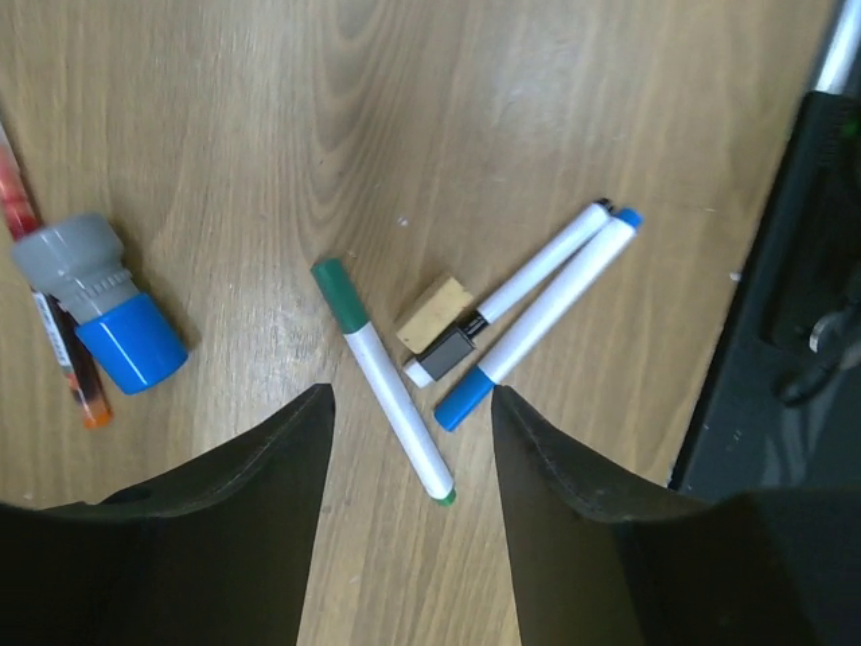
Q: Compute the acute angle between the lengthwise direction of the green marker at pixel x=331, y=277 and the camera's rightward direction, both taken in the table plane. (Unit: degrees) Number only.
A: 65
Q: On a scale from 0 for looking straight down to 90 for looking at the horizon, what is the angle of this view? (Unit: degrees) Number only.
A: 15
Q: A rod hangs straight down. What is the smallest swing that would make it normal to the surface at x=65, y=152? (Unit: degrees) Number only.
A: 0
